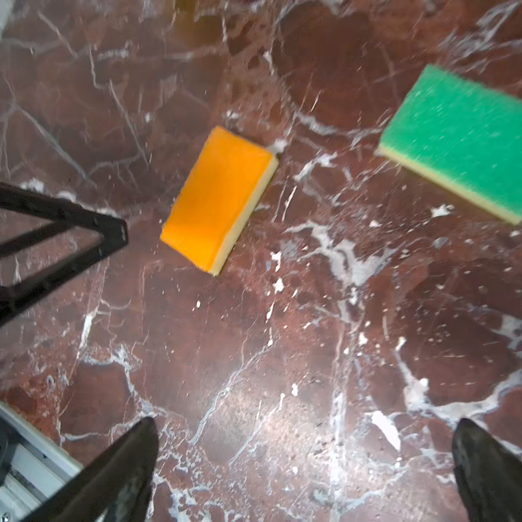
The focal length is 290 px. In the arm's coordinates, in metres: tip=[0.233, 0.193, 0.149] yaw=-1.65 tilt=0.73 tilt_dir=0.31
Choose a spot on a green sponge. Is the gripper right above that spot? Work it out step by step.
Green sponge: pixel (484, 144)
Going straight down, the gripper lands at: (362, 371)
Offset right in the image ≈ 0.093 m
Offset up in the image ≈ 0.151 m
Image right, in the arm's axes = (cos(yaw), sin(yaw)) = (cos(-1.65), sin(-1.65)) = (-0.079, -0.997)
Image up, in the arm's axes = (-sin(yaw), cos(yaw)) = (0.997, -0.079)
Move = offset right × image right + offset up × image up = 0.093 × (-0.079, -0.997) + 0.151 × (0.997, -0.079) = (0.143, -0.105) m
New position = tip + move = (0.233, 0.193) + (0.143, -0.105) = (0.376, 0.088) m
Distance to move = √(0.143² + (-0.105)²) = 0.177 m
Lined up (within 0.02 m)? 0.177 ≥ 0.02, so no
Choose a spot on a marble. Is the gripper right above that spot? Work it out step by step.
Marble: pixel (383, 301)
Going straight down, the gripper lands at: (362, 371)
Offset right in the image ≈ 0.018 m
Offset up in the image ≈ 0.050 m
Image right, in the arm's axes = (cos(yaw), sin(yaw)) = (cos(-1.65), sin(-1.65)) = (-0.079, -0.997)
Image up, in the arm's axes = (-sin(yaw), cos(yaw)) = (0.997, -0.079)
Move = offset right × image right + offset up × image up = 0.018 × (-0.079, -0.997) + 0.050 × (0.997, -0.079) = (0.048, -0.022) m
New position = tip + move = (0.233, 0.193) + (0.048, -0.022) = (0.281, 0.171) m
Distance to move = √(0.048² + (-0.022)²) = 0.053 m
Lined up (within 0.02 m)? 0.053 ≥ 0.02, so no
